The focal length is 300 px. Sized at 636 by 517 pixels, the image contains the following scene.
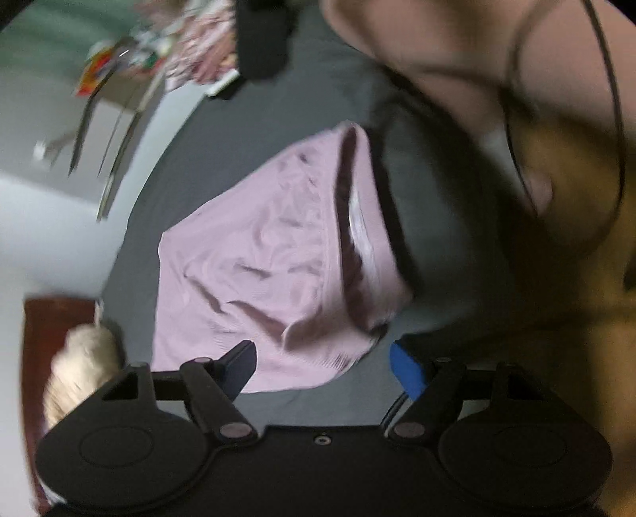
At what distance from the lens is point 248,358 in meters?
0.133

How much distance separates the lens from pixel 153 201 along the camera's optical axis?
2.220 ft

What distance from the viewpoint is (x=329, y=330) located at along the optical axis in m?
0.172

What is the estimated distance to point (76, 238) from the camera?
981 millimetres

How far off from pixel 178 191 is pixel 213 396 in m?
0.552

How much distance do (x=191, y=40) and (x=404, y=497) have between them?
1.824 ft

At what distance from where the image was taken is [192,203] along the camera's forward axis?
443 millimetres

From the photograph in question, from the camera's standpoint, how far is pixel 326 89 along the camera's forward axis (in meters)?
0.256

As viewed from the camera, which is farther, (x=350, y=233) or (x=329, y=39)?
(x=329, y=39)

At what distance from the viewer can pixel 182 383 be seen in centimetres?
8.9

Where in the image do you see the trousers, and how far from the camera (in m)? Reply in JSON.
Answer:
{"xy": [278, 254], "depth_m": 0.232}

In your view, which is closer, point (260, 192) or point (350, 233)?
point (350, 233)

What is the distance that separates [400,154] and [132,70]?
1.124 m

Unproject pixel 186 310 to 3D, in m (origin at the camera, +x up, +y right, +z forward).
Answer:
(-0.048, -0.183, 0.361)

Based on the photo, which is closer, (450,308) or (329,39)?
(450,308)

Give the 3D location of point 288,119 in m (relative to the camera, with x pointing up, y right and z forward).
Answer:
(0.169, -0.039, 0.291)

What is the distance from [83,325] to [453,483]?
2.055 m

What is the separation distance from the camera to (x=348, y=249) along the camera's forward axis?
0.179m
